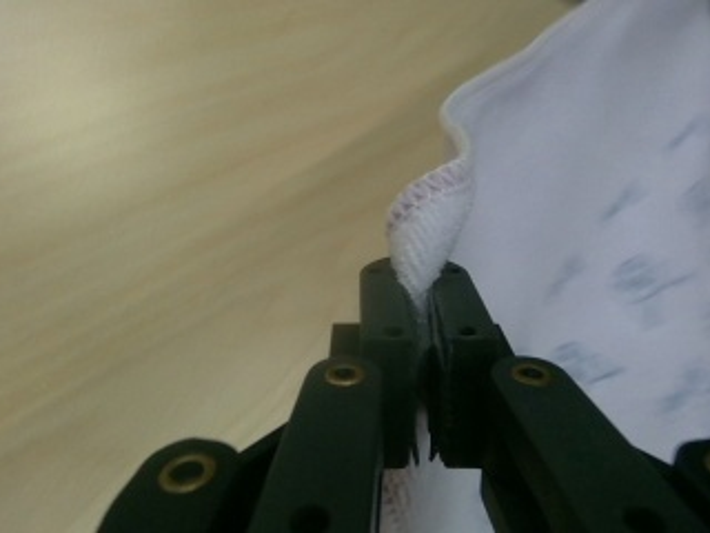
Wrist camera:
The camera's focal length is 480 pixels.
Q: What's the distance from my viewpoint to the spot at pixel <134, 332>?
A: 16.2 cm
Q: What's the distance from my viewpoint to the spot at pixel <183, 109>?
A: 22.8 cm
Q: What's the distance from my viewpoint to the spot at pixel <163, 238>?
A: 18.5 cm
Q: What's the distance from my viewpoint to the spot at pixel <198, 192>?
A: 20.1 cm
